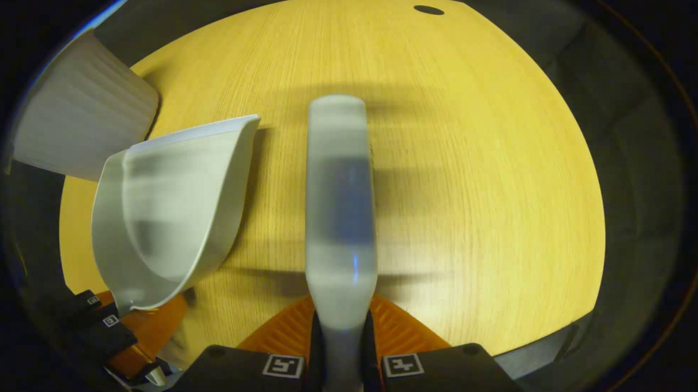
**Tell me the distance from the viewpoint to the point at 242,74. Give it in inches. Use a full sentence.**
The point at 242,74 appears at a camera distance of 7.7 inches.

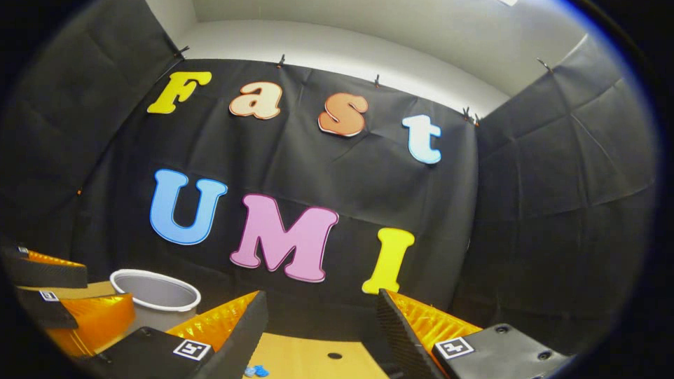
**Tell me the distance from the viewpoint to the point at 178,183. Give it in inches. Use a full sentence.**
The point at 178,183 appears at a camera distance of 28.9 inches.

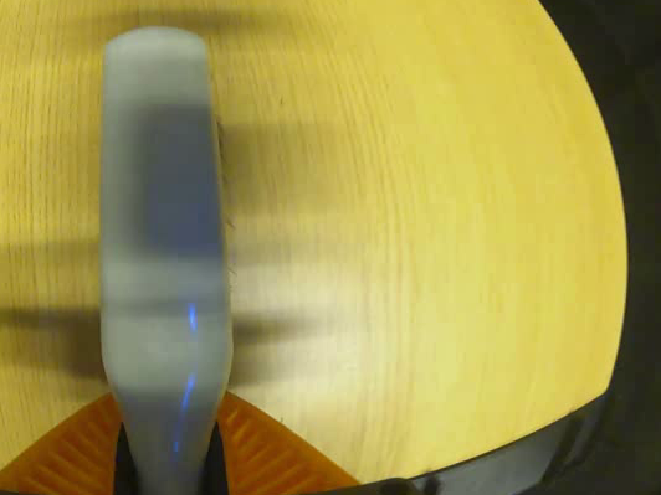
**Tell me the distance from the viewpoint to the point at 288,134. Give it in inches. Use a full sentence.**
The point at 288,134 appears at a camera distance of 6.5 inches.

